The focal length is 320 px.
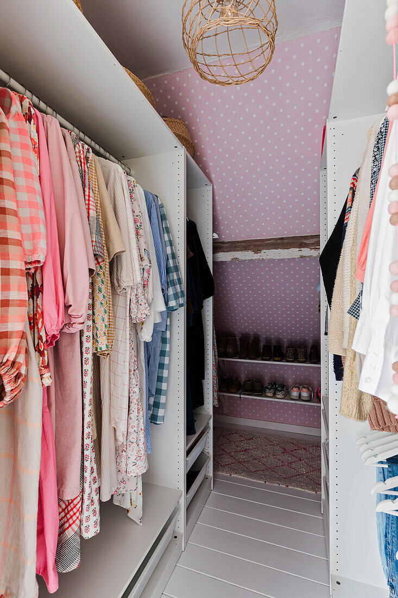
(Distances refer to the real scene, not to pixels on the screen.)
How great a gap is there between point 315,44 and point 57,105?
1197 millimetres

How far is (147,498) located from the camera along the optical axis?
155cm

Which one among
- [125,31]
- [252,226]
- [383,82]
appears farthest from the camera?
[252,226]

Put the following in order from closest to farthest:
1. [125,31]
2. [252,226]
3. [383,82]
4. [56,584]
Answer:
[56,584] → [383,82] → [125,31] → [252,226]

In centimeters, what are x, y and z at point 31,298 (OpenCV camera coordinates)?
(-40, 0, 77)

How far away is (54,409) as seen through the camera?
0.87 meters

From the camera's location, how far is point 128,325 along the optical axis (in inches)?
46.1

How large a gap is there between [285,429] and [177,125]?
2.80 m

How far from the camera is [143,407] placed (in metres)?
1.35

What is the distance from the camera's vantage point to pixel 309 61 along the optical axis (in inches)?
60.0

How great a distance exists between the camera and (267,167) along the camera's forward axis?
1.98 meters

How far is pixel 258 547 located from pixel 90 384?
4.56 ft

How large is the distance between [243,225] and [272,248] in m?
0.27

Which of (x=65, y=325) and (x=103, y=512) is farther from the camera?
(x=103, y=512)

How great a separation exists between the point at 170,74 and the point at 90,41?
975 mm

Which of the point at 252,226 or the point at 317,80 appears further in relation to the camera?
the point at 252,226

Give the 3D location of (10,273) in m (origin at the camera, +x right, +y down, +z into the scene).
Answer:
(-0.38, -0.05, 0.65)

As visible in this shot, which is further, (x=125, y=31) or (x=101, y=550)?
(x=125, y=31)

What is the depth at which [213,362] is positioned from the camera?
2.27m

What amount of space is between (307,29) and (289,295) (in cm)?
180

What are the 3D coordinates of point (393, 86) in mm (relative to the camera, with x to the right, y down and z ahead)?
(285, -310, 466)

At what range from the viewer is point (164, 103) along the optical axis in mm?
1854

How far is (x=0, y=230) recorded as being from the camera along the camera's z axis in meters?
0.64
